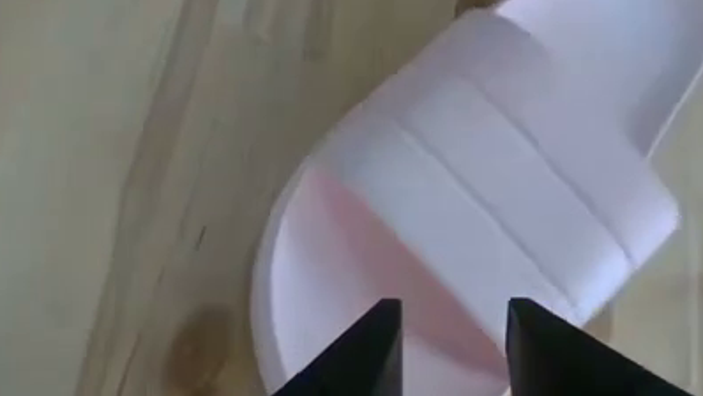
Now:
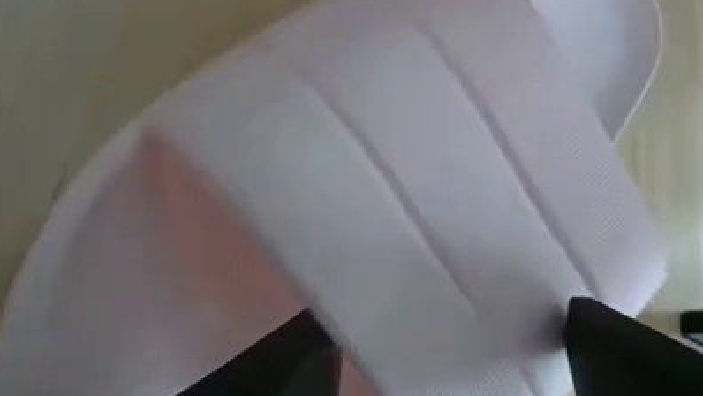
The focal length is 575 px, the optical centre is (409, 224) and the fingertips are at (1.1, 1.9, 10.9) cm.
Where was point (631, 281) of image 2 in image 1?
[644, 222]
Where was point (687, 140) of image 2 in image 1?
out of view
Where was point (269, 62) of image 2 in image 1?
[379, 116]
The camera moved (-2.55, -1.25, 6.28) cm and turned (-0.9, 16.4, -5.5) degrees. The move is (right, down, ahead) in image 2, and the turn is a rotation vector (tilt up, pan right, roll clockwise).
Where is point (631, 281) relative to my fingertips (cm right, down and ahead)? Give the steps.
Same point in image 1: (644, 222)
Lens distortion: small
With the camera's turn undone = (644, 222) rotated by (0.9, -16.4, 5.5) degrees = (468, 227)
Parallax in x = 468 - 631 = -163 px
Pixels from centre = 468 - 409 = 59 px
Depth = (focal length * move right - pixels from centre * move ahead) / parallax = (575 * (-2.55) - 59 * 6.28) / (-163) = (-1466.25 - 370.52) / (-163) = -1836.77 / (-163) = 11.3 cm
Right of the camera = (x - centre x) * depth / focal length = (631 - 409) * 11.3 / 575 = 4.4 cm
Down from the camera = (y - centre y) * depth / focal length = (281 - 224) * 11.3 / 575 = 1.1 cm
Offset = (right, down, depth) - fingertips = (4.4, 1.1, 11.3) - (1.1, 1.9, 10.9) = (3.3, -0.8, 0.4) cm
Between the fingers? maybe
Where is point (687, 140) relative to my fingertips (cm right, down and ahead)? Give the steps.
Same point in image 1: out of view, so can't triangulate
Depth ≈ 29.8 cm
Right of the camera ≈ 14.6 cm
Down from the camera ≈ -4.4 cm
Offset = (right, down, depth) - fingertips = (14.6, -4.4, 29.8) - (1.1, 1.9, 10.9) = (13.5, -6.3, 18.9) cm
Between the fingers? no
